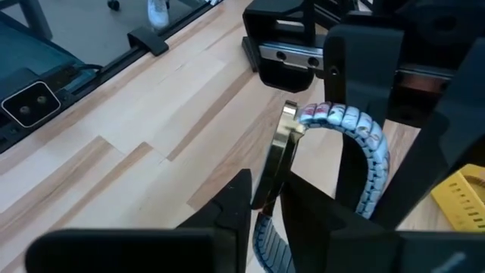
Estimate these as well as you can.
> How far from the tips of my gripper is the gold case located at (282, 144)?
1.1 in
